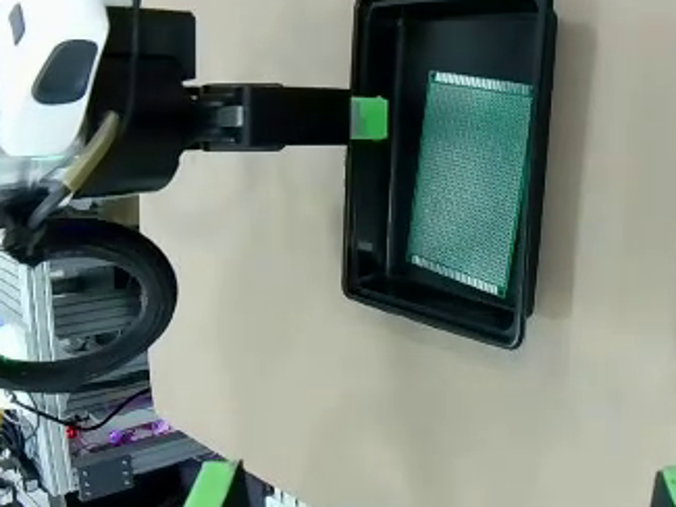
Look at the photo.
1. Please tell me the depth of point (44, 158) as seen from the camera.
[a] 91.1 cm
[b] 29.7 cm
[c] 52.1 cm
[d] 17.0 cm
[b]
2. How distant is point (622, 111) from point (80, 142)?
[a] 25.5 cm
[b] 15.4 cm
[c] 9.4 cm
[a]
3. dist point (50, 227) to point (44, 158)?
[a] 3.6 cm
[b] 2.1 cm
[a]
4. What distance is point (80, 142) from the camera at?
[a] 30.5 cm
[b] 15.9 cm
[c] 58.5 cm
[a]
